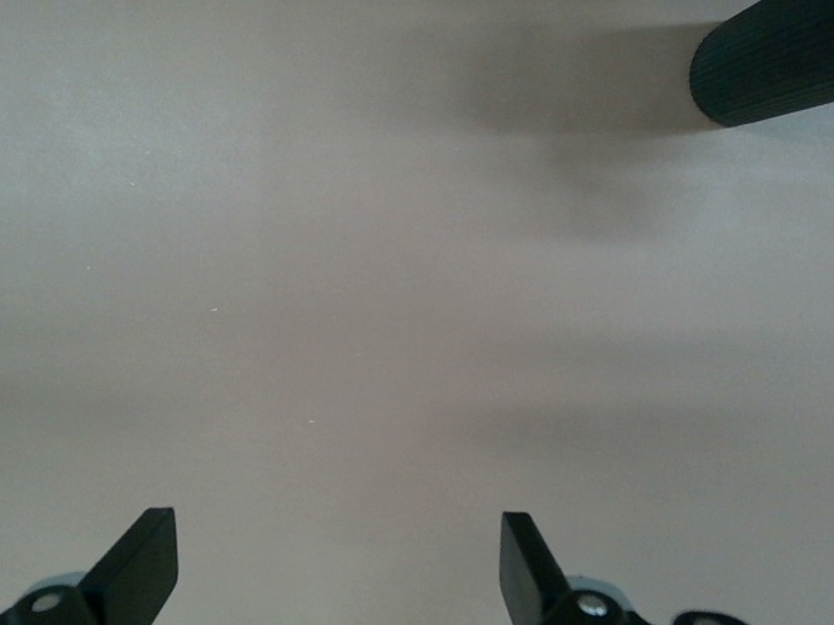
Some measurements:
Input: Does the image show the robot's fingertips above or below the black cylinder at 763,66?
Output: In the image, the robot's fingertips are below the black cylinder at 763,66.
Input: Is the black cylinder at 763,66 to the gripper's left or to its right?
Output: I'd say right.
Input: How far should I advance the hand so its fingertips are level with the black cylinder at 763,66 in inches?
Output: It's 10.2 inches.
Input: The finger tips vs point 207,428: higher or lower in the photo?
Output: The finger tips are lower in the photo.
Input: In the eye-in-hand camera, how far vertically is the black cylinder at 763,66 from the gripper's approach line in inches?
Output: I'd say 8.6 inches up.
